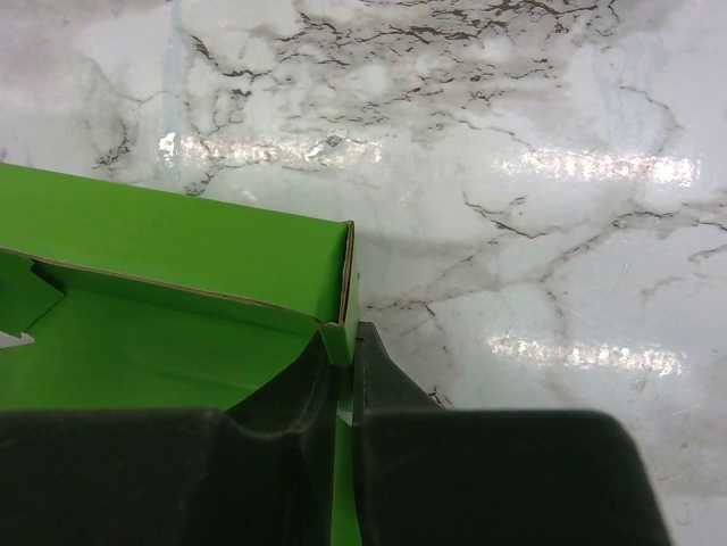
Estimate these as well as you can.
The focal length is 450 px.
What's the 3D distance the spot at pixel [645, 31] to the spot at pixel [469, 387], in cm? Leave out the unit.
12.9
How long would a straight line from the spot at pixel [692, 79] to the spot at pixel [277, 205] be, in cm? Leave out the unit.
14.1
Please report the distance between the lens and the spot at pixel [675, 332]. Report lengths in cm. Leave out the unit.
15.0
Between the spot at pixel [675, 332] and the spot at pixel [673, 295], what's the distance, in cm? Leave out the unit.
1.3
